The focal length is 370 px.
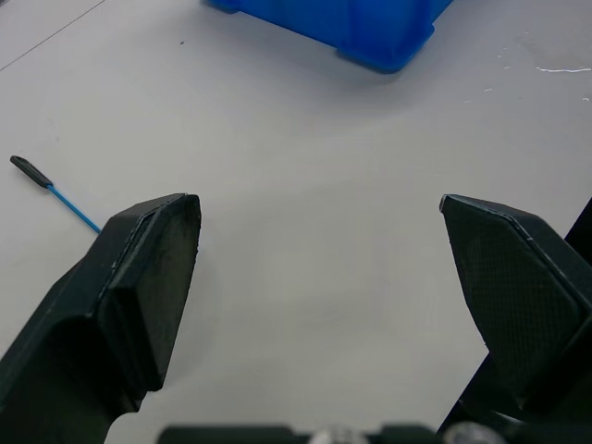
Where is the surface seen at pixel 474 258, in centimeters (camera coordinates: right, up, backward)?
(4.1, -0.9, -8.2)

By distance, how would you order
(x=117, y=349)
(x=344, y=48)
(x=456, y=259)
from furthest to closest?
(x=344, y=48)
(x=456, y=259)
(x=117, y=349)

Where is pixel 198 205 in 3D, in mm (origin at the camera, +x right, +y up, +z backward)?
(-26, 4, -98)

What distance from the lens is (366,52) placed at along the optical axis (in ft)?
0.84

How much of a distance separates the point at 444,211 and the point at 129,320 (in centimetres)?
7.9

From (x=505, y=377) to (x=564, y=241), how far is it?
0.03 m

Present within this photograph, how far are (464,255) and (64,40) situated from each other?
0.43 m

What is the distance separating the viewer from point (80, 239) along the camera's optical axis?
0.22 metres

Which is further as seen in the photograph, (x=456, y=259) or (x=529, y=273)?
(x=456, y=259)

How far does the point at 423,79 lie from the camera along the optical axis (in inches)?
9.78

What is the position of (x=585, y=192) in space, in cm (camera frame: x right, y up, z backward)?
(15.4, 1.5, -19.1)

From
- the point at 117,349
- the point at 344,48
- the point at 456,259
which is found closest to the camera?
the point at 117,349

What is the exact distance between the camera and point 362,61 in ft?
0.87

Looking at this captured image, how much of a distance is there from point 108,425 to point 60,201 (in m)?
0.22

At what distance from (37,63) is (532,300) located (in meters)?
0.44

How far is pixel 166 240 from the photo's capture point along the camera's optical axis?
0.236ft

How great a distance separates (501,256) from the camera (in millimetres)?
71

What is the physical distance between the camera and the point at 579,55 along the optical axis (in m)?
0.24

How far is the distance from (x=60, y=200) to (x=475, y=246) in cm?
25.4

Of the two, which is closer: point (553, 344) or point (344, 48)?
point (553, 344)

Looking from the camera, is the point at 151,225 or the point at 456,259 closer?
the point at 151,225

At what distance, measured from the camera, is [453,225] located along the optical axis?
9.2 cm

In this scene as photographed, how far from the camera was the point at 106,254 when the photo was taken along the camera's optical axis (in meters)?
0.06
